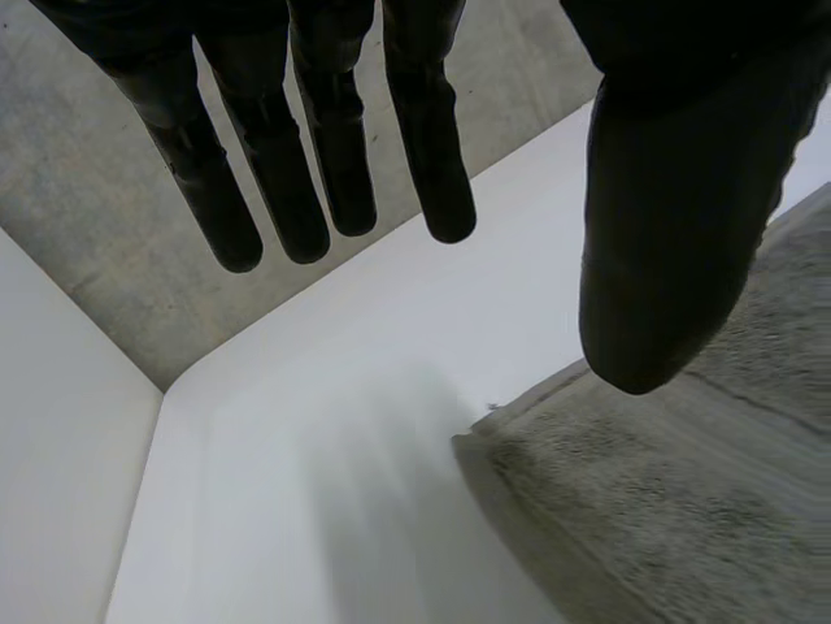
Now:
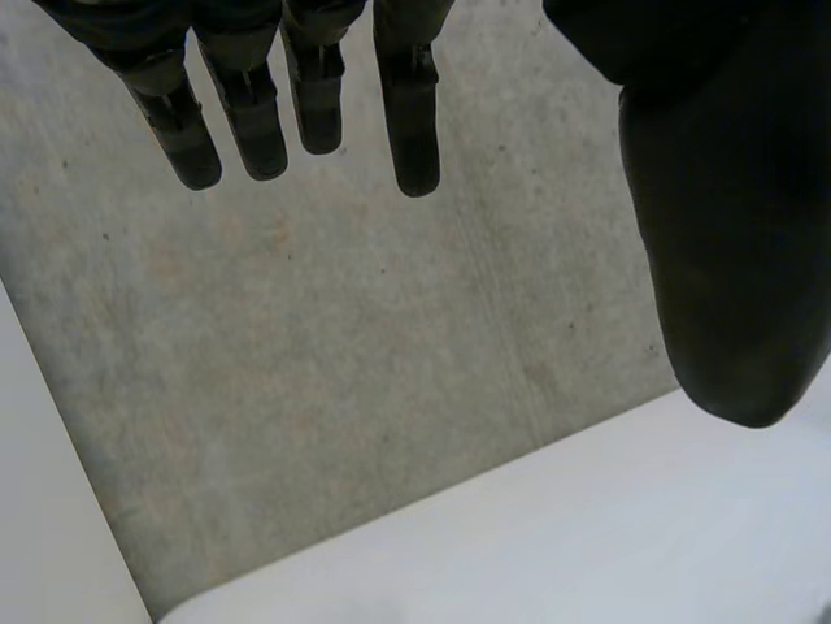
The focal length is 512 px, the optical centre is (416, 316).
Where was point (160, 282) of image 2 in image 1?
out of view
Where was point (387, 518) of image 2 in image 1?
[394, 232]
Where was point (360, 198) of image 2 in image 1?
out of view
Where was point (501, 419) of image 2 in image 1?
[503, 96]
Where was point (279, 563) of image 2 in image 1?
[285, 304]
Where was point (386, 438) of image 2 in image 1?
[373, 139]
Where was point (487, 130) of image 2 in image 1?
out of view
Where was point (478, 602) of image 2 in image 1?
[537, 239]
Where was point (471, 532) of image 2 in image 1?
[501, 203]
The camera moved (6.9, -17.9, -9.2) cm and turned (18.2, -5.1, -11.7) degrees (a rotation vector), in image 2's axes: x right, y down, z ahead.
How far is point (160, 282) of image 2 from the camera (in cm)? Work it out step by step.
Match in image 1: out of view, so can't triangulate
Depth by eye: about 63.1 cm
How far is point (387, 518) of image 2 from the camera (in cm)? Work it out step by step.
Match in image 1: (394, 232)
Lens distortion: small
With the camera's turn undone = (394, 232) rotated by (-18.2, 5.1, 11.7) degrees = (440, 397)
Parallax in y = 397 - 518 = -121 px
Pixels from centre = 397 - 316 = 81 px
Depth = (focal length * move down - pixels from centre * move ahead) / parallax = (512 * (-17.9) - 81 * (-9.2)) / (-121) = (-9164.8 - (-745.2)) / (-121) = -8419.6 / (-121) = 69.6 cm
